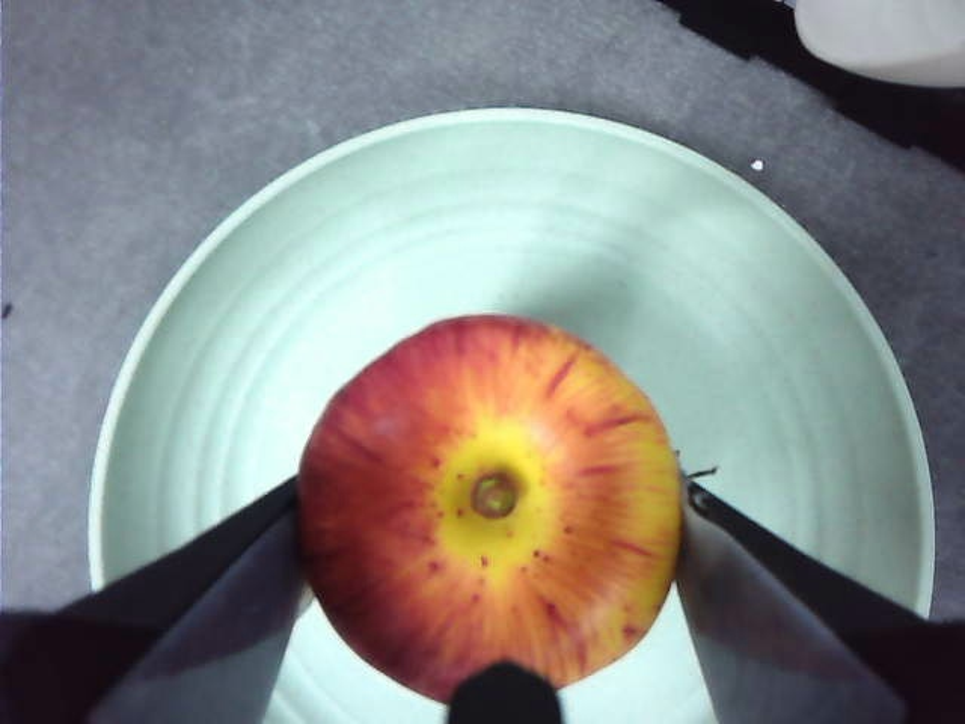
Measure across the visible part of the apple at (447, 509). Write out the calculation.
Real span ≈ 6.3 cm
Edges: (299, 529), (678, 479)
Apparent span = √((678 − 299)² + (529 − 479)²) = 382 px
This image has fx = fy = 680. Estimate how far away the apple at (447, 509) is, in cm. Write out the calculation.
Depth = focal length × real span / apparent span = 680 × 6.3 / 382 = 11.2 cm
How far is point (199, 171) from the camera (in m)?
0.204
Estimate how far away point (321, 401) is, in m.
0.189
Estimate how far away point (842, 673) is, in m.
0.079
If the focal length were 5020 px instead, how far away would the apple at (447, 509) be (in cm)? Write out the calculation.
Depth = focal length × real span / apparent span = 5020 × 6.3 / 382 = 82.8 cm
